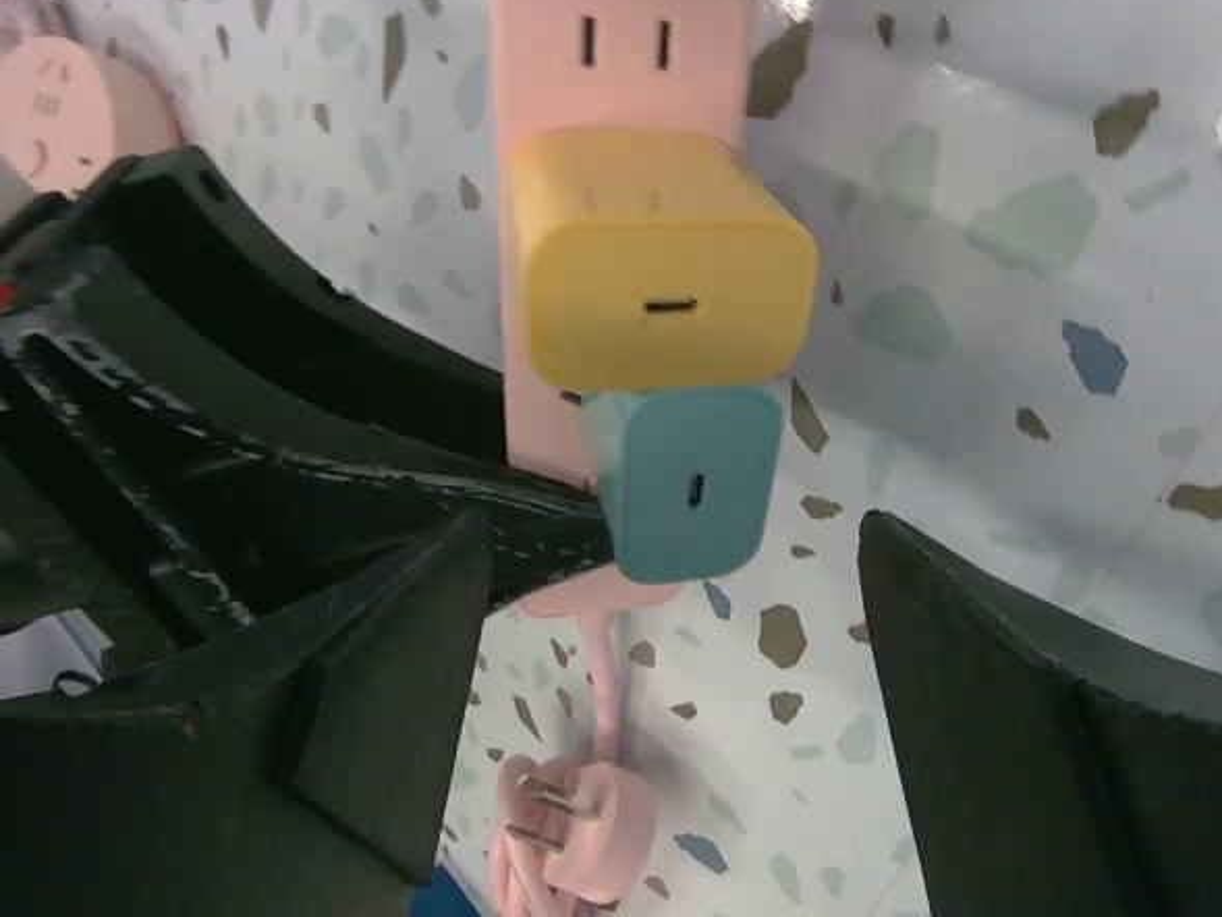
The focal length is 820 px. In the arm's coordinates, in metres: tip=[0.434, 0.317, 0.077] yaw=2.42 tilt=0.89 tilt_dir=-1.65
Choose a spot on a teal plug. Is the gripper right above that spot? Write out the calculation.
Teal plug: pixel (696, 482)
Going straight down, the gripper lands at: (824, 464)
Error right in the picture: about 0.010 m, ignoring height (the point only appears left of the landing spot because of the viewpoint)
Error up in the picture: about 0.013 m, ignoring height (the point only appears below the landing spot because of the viewpoint)
Picture right, in the arm's axes = (cos(yaw), sin(yaw)) = (cos(2.42), sin(2.42)) = (-0.751, 0.661)
Picture up, in the arm's axes = (-sin(yaw), cos(yaw)) = (-0.661, -0.751)
Move = error right * picture right + error up * picture up = 0.010 * (-0.751, 0.661) + 0.013 * (-0.661, -0.751) = (-0.016, -0.003) m
Target = tip + move = (0.434, 0.317) + (-0.016, -0.003) = (0.418, 0.314) m
Length of the move = sqrt((-0.016)^2 + (-0.003)^2) = 0.016 m
Lined up (within 0.02 m)? 0.016 < 0.02, so yes
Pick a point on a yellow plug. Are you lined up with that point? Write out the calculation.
Yellow plug: pixel (660, 264)
Going straight down, the gripper lands at: (824, 464)
Error right in the picture: about 0.017 m, ignoring height (the point only appears left of the landing spot because of the viewpoint)
Error up in the picture: about 0.048 m
Picture right, in the arm's axes = (cos(yaw), sin(yaw)) = (cos(2.42), sin(2.42)) = (-0.751, 0.661)
Picture up, in the arm's axes = (-sin(yaw), cos(yaw)) = (-0.661, -0.751)
Move = error right * picture right + error up * picture up = 0.017 * (-0.751, 0.661) + 0.048 * (-0.661, -0.751) = (-0.044, -0.025) m
Target = tip + move = (0.434, 0.317) + (-0.044, -0.025) = (0.390, 0.292) m
Length of the move = sqrt((-0.044)^2 + (-0.025)^2) = 0.051 m
Lined up (within 0.02 m)? 0.051 >= 0.02, so no
